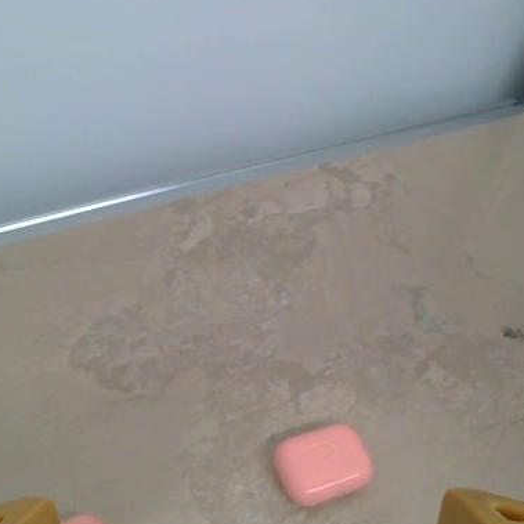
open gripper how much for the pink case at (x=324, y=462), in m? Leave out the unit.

0.059

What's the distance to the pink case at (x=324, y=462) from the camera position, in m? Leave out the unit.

0.337

